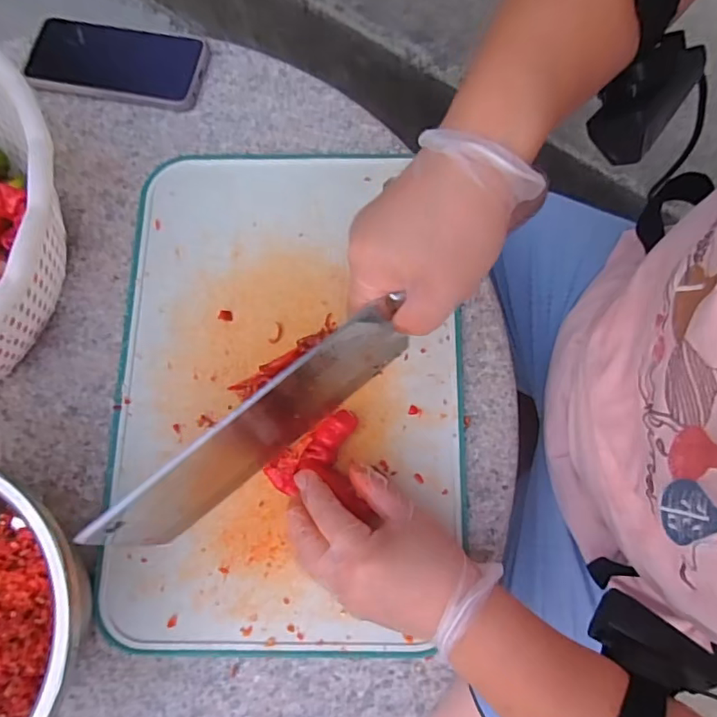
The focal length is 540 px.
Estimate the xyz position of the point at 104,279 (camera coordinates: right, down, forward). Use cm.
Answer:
(-21.6, -6.6, 47.1)

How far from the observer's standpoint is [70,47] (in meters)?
0.516

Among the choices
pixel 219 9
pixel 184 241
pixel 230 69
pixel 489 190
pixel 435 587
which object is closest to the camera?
pixel 489 190

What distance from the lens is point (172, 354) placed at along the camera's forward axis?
1.449 ft

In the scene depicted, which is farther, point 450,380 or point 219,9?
point 219,9

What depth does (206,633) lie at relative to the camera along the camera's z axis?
0.375 m

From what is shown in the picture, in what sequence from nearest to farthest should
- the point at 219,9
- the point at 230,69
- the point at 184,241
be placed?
1. the point at 184,241
2. the point at 230,69
3. the point at 219,9

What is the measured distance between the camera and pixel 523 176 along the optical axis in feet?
0.836

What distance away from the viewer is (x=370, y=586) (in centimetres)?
30.5

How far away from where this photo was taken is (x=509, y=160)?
9.84 inches

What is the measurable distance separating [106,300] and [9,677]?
0.284 meters

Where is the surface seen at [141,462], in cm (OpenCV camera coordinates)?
(-16.7, 8.2, 41.4)

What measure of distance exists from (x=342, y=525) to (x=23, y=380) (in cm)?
30.0

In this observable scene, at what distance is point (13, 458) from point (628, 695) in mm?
459

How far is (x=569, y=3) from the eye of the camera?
248 mm

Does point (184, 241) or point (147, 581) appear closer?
point (147, 581)

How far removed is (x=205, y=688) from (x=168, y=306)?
294mm

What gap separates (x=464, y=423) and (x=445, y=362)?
5.1 centimetres

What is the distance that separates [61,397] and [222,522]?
169 mm

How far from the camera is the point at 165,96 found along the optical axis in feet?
1.704

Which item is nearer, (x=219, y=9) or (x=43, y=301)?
(x=43, y=301)

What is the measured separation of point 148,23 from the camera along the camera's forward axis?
144.4cm

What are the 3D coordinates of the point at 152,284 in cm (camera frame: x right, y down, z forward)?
(-17.2, -6.0, 46.2)
